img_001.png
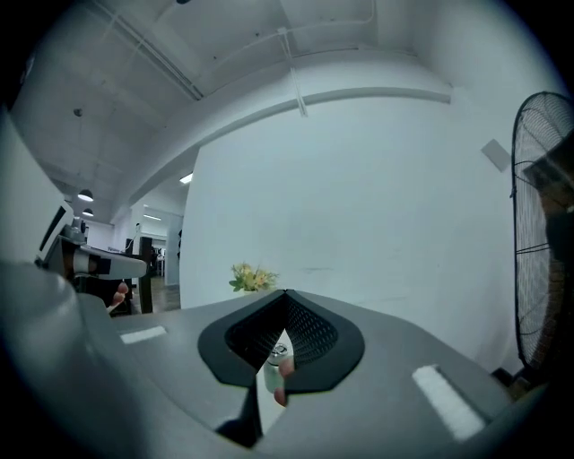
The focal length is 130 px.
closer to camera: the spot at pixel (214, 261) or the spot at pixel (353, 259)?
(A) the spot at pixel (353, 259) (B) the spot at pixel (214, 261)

(A) the spot at pixel (353, 259)

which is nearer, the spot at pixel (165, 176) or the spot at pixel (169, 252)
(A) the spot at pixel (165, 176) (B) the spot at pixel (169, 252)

(A) the spot at pixel (165, 176)

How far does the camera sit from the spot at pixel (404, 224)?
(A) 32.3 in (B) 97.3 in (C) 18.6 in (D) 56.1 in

(C) 18.6 in

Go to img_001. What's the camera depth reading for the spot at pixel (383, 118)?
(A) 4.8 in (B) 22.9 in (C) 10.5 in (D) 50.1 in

(B) 22.9 in

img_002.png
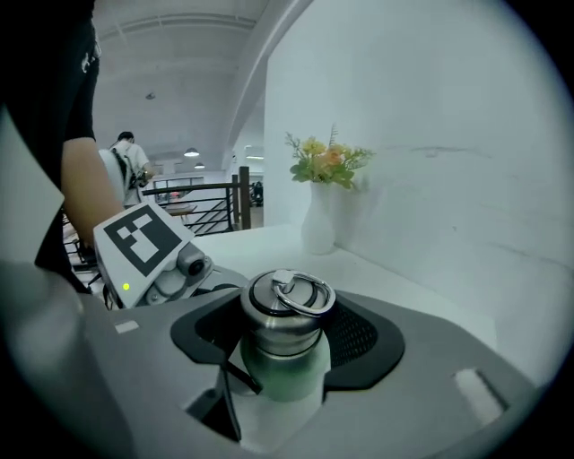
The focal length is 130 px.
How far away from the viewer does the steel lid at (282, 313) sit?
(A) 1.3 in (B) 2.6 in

(B) 2.6 in

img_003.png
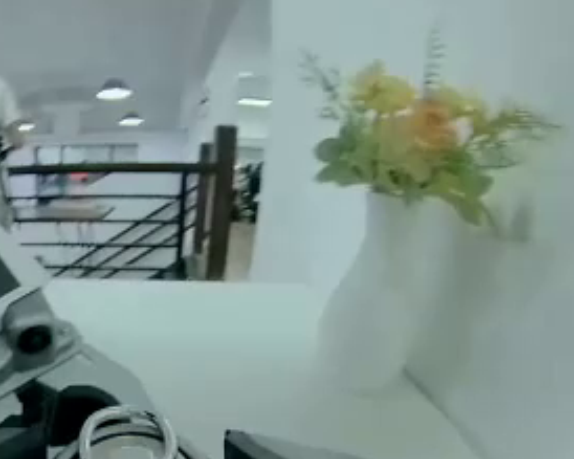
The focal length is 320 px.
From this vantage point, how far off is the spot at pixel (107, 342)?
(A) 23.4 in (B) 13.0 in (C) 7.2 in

(B) 13.0 in

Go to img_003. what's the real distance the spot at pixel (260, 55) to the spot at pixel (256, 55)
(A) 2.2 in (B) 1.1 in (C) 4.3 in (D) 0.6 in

(A) 2.2 in

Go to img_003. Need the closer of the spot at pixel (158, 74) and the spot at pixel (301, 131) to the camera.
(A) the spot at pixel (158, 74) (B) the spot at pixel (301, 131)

(B) the spot at pixel (301, 131)

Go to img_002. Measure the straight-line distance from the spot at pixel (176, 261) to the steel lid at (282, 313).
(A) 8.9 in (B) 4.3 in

(B) 4.3 in

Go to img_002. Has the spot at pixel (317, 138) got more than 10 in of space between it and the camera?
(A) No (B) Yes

(B) Yes

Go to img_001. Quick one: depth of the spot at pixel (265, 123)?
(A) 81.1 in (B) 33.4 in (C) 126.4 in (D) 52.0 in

(B) 33.4 in

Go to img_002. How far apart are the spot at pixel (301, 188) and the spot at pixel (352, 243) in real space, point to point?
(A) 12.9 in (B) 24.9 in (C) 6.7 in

(A) 12.9 in

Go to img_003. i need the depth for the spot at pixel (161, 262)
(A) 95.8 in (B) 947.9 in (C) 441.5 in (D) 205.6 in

(A) 95.8 in

